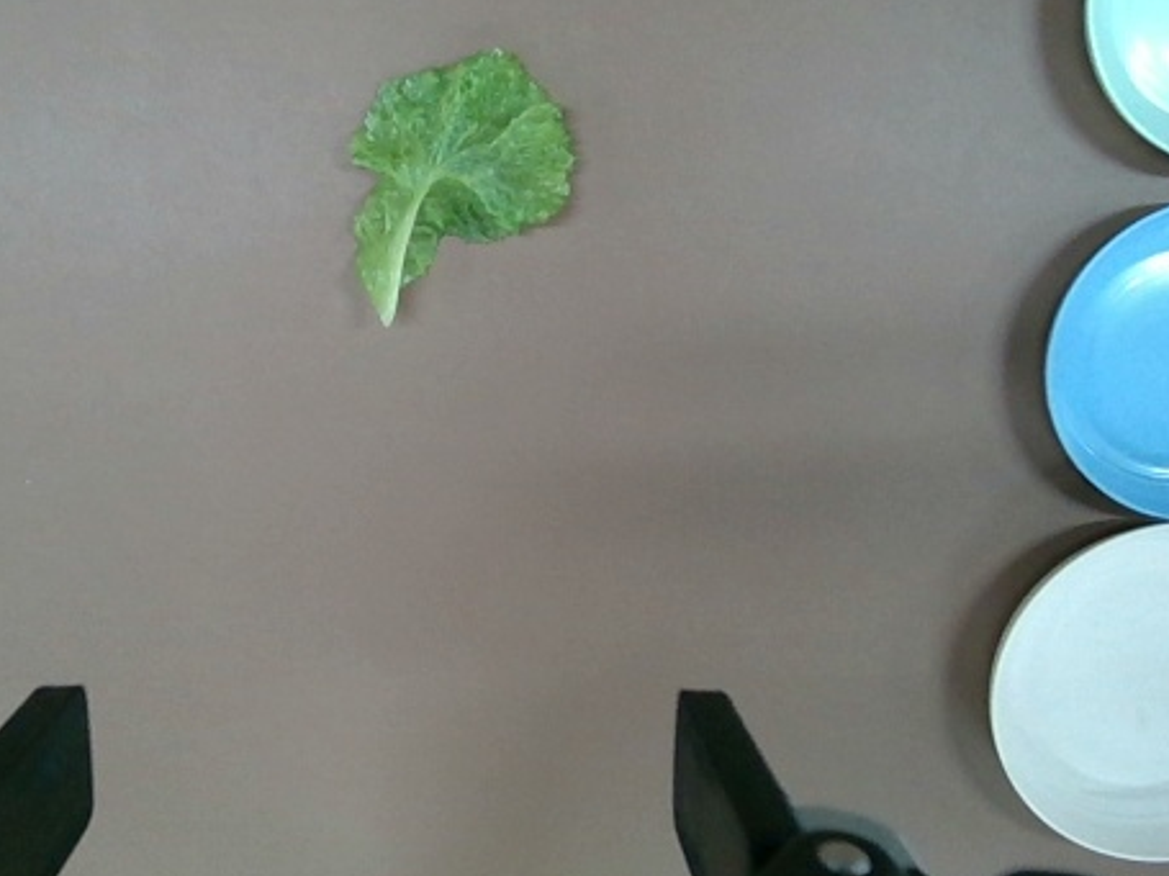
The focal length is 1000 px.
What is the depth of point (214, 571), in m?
0.65
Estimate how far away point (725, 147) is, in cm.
60.5
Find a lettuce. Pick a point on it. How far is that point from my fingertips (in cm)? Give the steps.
Where the fingertips would meet: at (382, 747), depth ≈ 16.4 cm
Lettuce: at (468, 147), depth ≈ 59.3 cm
Ahead = object depth - fingertip depth = 59.3 - 16.4 = 42.9 cm
Right of the fingertips ≈ 2.5 cm
Down from the fingertips ≈ -19.5 cm
Total distance = sqrt(ahead^2 + right^2 + down^2) = sqrt(42.9^2 + 2.5^2 + (-19.5)^2) = 47.2 cm
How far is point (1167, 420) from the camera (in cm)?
61.2
